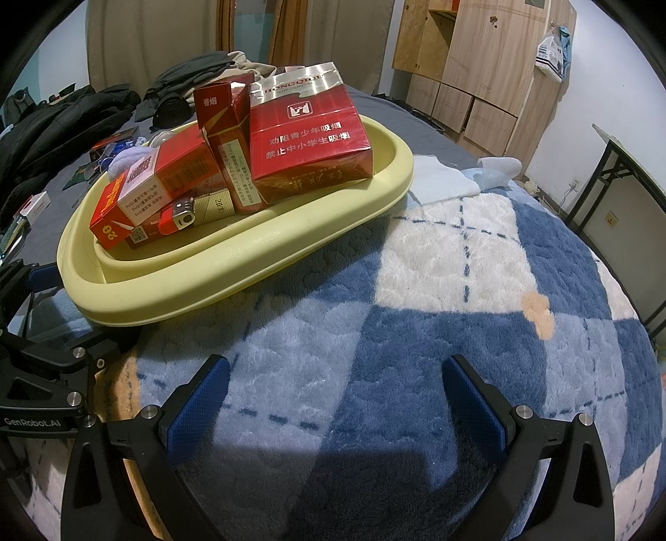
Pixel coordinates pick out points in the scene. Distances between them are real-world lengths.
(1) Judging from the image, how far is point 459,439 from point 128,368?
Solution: 16.0 centimetres.
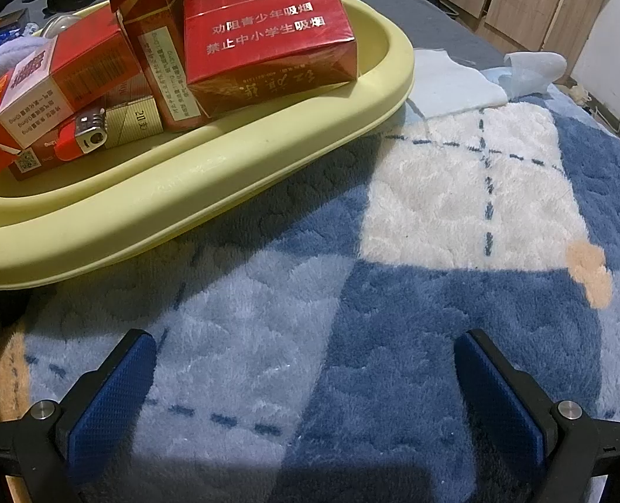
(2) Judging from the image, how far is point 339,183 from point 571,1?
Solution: 179.7 centimetres.
